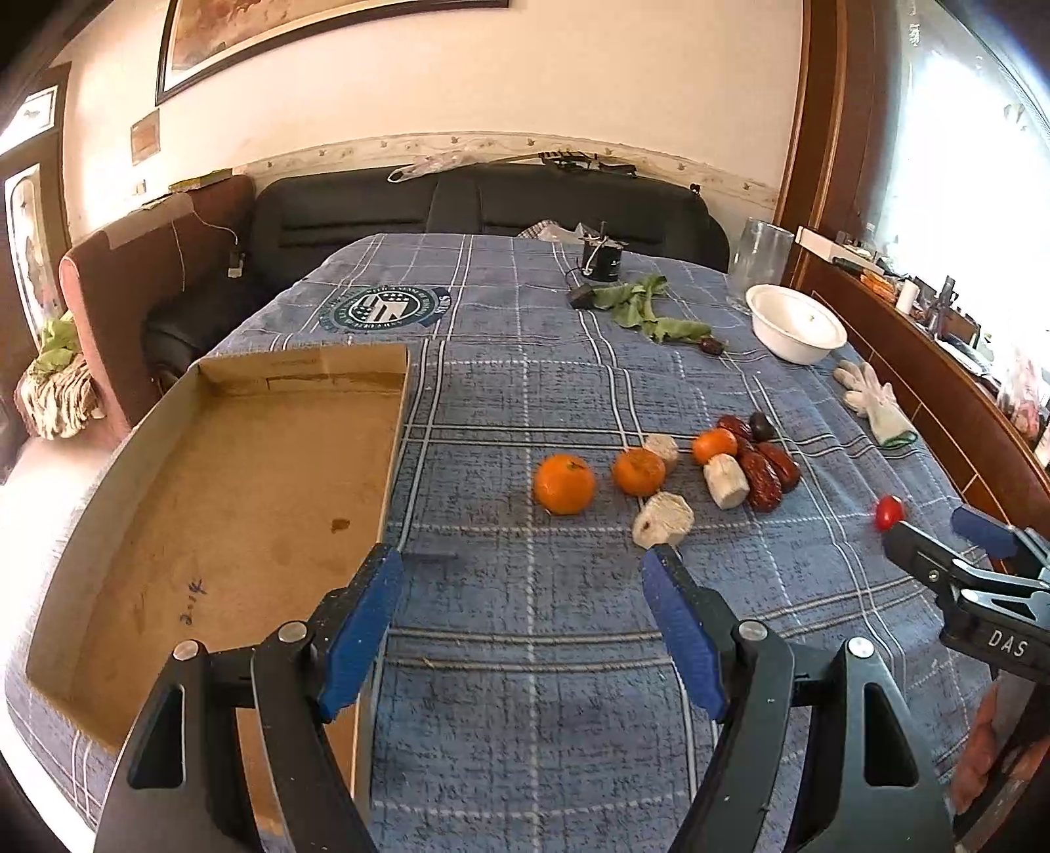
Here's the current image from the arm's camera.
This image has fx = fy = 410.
Q1. On screen, relative to the white bowl near (793, 324), is the cardboard box near (242, 502) up or down?
A1. down

Q2. Thinking about the white bowl near (793, 324), would the orange near (563, 484) need to go farther away from the camera or closer to the camera to end up in the same spot?
A2. farther

Q3. Horizontal direction for moving the white glove to the cardboard box near (242, 502)? (left/right)
A3. left

Q4. Along the horizontal axis of the image, is the orange near (563, 484) left or right of the white glove?
A4. left

Q5. In terms of the image's left and right, which way does the white bowl near (793, 324) go to reach the orange near (563, 484)?
A5. left

Q6. If a person carried the cardboard box near (242, 502) to the white glove, would they be moving it farther from the camera or closer to the camera?
A6. farther

